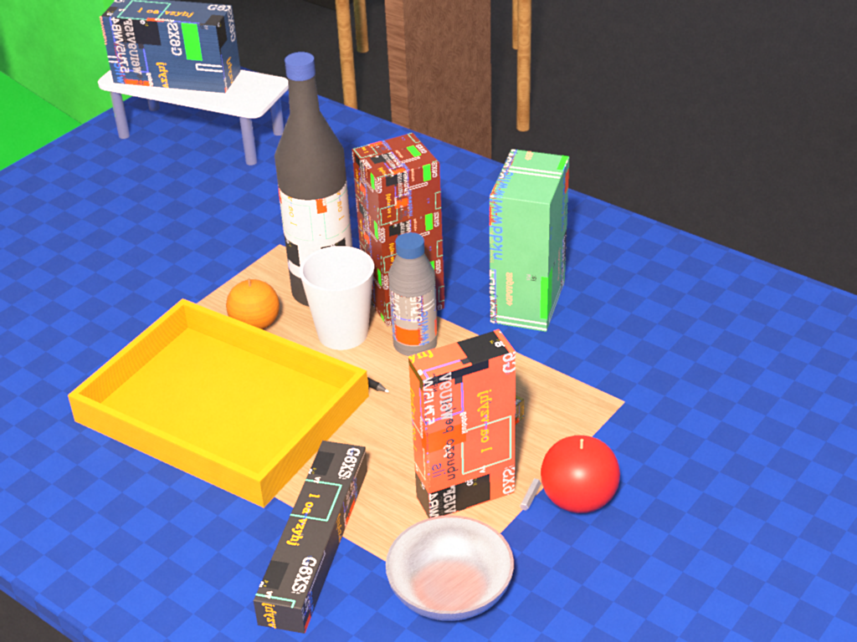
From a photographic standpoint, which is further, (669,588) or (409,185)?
(409,185)

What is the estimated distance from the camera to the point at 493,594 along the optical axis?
122.5 centimetres

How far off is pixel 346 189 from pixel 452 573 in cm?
46.9

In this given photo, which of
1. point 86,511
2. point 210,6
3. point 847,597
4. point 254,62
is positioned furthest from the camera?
point 254,62

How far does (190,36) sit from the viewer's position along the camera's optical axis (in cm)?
175.9

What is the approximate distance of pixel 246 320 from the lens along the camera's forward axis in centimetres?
151.4

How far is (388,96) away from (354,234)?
1.528 meters

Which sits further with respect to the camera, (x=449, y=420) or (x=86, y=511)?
(x=86, y=511)

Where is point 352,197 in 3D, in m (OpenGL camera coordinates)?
(-0.097, 0.159, -1.750)

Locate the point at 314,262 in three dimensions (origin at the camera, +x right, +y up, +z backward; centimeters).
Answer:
(-12.6, 6.4, -150.4)

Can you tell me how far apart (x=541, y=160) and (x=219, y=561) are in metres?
0.552

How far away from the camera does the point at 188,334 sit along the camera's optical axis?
5.054 ft

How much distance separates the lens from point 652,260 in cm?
162.4

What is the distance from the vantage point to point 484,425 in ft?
4.142

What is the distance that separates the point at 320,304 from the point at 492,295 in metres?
0.194

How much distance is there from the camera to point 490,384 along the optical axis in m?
1.233

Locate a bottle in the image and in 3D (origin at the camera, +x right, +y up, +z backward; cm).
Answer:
(413, 297), at (-1.6, 2.5, -144.9)

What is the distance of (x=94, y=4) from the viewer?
2.668 metres
